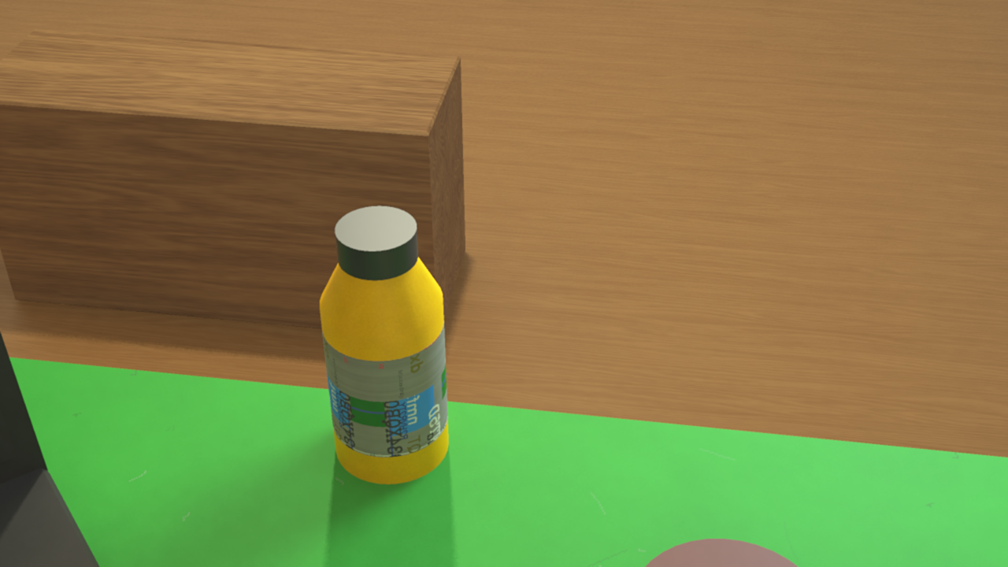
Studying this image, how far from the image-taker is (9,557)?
452mm

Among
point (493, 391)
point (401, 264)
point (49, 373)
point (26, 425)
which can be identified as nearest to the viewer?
point (401, 264)

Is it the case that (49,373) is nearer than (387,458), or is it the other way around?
(387,458)

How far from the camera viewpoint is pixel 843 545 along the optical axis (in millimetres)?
472

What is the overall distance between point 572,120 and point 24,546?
87.44 inches

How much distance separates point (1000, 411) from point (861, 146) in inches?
31.56

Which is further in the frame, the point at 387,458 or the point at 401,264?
the point at 387,458

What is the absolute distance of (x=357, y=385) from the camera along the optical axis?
470mm

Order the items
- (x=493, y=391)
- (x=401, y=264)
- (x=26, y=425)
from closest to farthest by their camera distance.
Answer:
(x=401, y=264), (x=26, y=425), (x=493, y=391)

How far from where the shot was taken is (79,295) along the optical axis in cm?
207.2

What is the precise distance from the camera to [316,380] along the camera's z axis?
6.338ft

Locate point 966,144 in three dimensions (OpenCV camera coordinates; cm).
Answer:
(94.4, -28.3, 252.4)

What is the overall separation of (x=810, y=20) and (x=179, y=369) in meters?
1.82

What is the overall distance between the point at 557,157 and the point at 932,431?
0.96 m

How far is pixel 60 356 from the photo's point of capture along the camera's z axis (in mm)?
1982

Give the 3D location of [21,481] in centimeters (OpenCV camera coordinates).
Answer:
(-18.9, 7.7, 48.4)

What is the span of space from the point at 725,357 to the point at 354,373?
1.57m

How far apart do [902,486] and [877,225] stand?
1.87m

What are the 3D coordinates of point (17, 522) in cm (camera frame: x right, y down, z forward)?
(-18.3, 9.0, 46.6)

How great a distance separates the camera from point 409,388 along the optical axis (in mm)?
472

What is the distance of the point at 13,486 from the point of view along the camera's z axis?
48.2 centimetres

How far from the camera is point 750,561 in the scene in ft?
1.45
